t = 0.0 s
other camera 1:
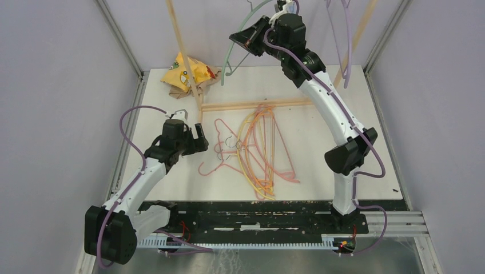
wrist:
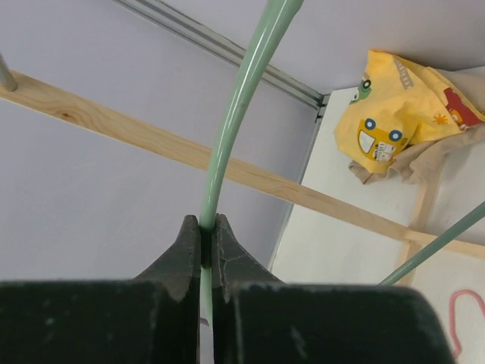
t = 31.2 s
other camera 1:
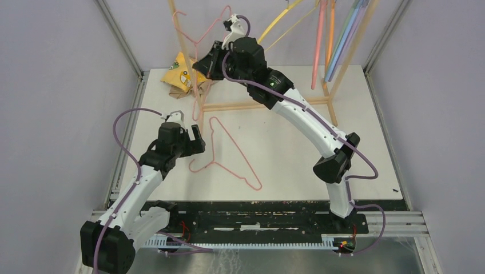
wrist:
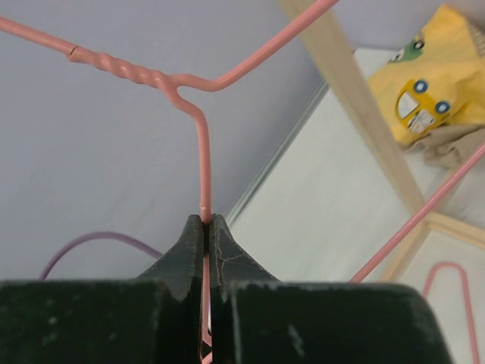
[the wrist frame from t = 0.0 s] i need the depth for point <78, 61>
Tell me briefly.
Measured from the camera, point <78, 61> is 588 mm away.

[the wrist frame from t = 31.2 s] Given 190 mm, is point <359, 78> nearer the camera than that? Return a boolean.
False

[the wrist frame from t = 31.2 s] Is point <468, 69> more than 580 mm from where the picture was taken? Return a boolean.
False

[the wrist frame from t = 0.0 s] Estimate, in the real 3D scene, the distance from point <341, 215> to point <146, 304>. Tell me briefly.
From point <341, 215> to point <146, 304> it is 417 mm.

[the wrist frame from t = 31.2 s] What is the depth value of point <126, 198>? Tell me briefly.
Measured from the camera, point <126, 198> is 613 mm away.

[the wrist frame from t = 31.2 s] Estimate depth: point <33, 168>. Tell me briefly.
In camera coordinates, point <33, 168> has a depth of 491 mm.

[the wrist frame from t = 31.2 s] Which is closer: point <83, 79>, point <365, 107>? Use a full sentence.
When point <83, 79> and point <365, 107> are compared by distance to the camera, the closer is point <365, 107>.

